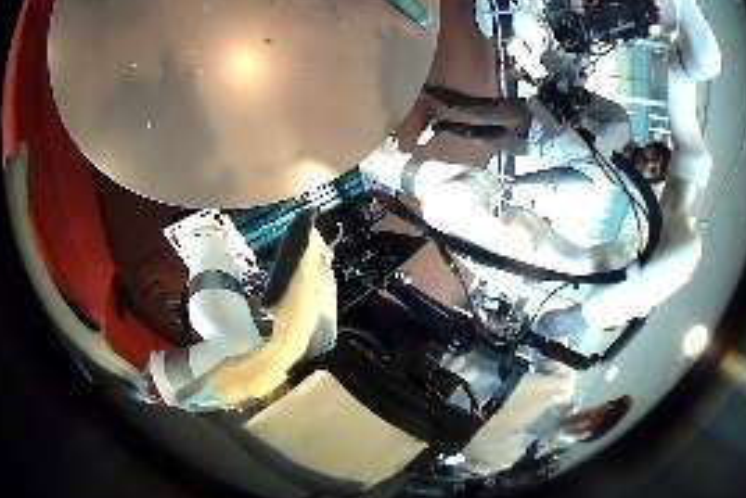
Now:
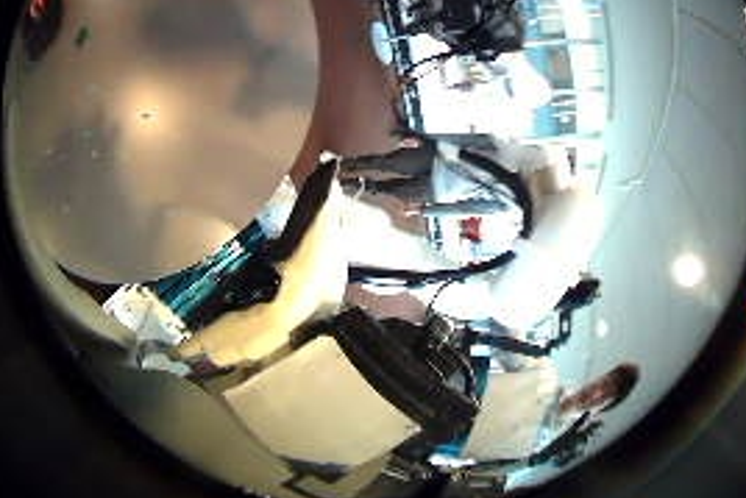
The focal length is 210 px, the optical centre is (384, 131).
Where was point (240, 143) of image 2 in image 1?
[356, 89]
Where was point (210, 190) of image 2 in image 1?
[319, 131]
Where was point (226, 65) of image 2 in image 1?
[349, 10]
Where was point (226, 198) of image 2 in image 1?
[333, 142]
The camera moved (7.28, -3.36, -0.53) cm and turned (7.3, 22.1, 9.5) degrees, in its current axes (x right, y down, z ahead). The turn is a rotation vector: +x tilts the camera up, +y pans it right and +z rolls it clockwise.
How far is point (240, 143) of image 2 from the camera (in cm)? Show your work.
Match in image 1: (356, 89)
Lens distortion: too large to triangulate
Depth ≈ 37.8 cm
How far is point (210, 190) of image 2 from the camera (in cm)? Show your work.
Match in image 1: (319, 131)
Lens distortion: too large to triangulate
Depth ≈ 30.7 cm
